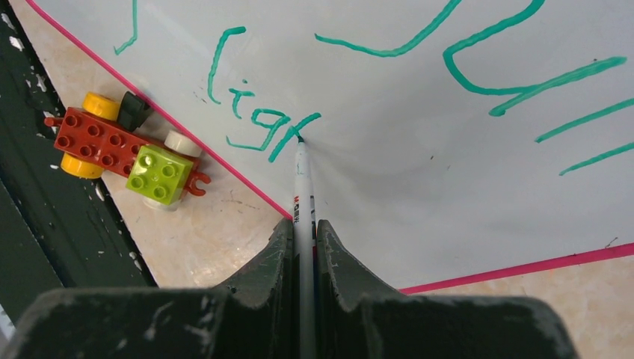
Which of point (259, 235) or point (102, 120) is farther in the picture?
point (259, 235)

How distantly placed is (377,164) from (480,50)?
0.073 meters

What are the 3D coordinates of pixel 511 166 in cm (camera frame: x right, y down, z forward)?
(8.1, -0.6, 13.5)

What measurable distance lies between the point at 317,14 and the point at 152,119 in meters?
0.180

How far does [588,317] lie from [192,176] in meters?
0.384

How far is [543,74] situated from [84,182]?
30.9 centimetres

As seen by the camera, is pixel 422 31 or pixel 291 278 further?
pixel 422 31

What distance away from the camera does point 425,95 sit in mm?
132

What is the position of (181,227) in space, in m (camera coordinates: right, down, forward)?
(-0.115, 0.039, 0.272)

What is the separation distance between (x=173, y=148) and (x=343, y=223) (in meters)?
0.137

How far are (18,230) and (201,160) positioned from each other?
158 mm

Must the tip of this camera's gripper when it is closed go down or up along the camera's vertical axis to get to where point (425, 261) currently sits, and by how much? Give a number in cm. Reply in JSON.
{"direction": "down", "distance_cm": 3.1}

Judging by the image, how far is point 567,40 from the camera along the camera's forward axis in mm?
98

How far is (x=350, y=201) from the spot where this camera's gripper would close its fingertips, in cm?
5.9

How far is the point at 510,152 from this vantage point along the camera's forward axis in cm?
13.1

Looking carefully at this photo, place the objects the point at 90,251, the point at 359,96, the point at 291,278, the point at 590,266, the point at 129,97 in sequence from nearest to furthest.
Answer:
the point at 291,278
the point at 359,96
the point at 129,97
the point at 90,251
the point at 590,266

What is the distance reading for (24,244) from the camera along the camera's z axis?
26.0cm

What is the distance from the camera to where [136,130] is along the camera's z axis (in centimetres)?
25.4

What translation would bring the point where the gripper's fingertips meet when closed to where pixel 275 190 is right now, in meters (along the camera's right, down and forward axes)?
(-0.026, -0.014, 0.084)

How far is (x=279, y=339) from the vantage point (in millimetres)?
53

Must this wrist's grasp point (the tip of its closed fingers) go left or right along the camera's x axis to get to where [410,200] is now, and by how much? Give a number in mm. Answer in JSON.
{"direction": "right", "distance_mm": 54}

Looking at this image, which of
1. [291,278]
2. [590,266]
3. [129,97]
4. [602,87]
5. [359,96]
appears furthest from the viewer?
[590,266]

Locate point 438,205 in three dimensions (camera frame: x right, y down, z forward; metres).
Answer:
(0.063, 0.012, 0.168)

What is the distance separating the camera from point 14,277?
0.863 feet

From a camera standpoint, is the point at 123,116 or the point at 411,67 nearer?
the point at 411,67

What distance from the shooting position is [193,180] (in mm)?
246

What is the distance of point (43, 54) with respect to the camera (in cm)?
24.6
